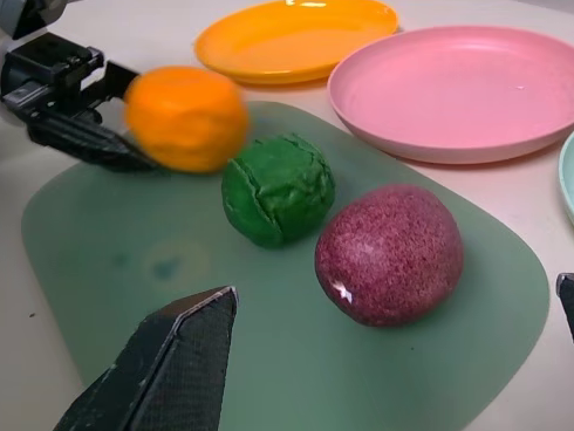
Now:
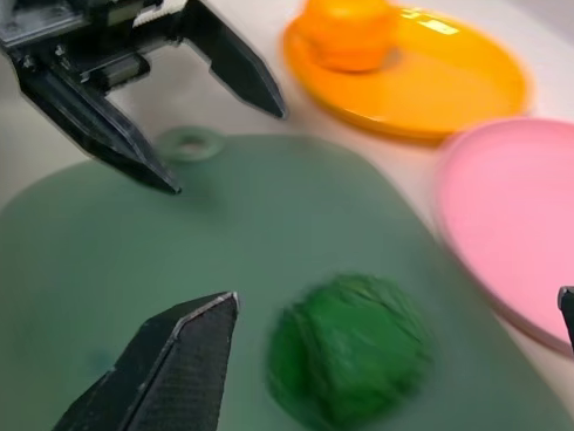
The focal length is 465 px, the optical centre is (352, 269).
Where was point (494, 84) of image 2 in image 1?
[369, 27]
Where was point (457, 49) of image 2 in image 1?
[334, 14]
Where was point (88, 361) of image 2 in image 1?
[113, 262]
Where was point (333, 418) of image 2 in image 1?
[281, 229]
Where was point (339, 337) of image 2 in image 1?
[262, 167]
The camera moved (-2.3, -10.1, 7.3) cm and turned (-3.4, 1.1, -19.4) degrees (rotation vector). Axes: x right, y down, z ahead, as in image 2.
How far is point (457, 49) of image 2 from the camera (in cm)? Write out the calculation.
Match in image 1: (334, 14)
Lens distortion: small
Without the rotation = (334, 14) rotated by (3.4, -1.1, 19.4) degrees = (418, -15)
Shift in y = -15 - 49 = -64 px
Pixels from centre = -15 - 269 = -284 px
Depth = (focal length · move down - pixels from centre · move ahead) / shift = (465 · (-10.1) - (-284) · 7.3) / (-64) = (-4696.5 - (-2073.2)) / (-64) = -2623.3 / (-64) = 41.0 cm
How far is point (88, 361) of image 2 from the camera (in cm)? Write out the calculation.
Match in image 1: (113, 262)
Lens distortion: small
Without the rotation = (113, 262) rotated by (3.4, -1.1, 19.4) degrees = (121, 153)
Shift in y = 153 - 361 = -208 px
Pixels from centre = 153 - 269 = -116 px
Depth = (focal length · move down - pixels from centre · move ahead) / shift = (465 · (-10.1) - (-116) · 7.3) / (-208) = (-4696.5 - (-846.8)) / (-208) = -3849.7 / (-208) = 18.5 cm
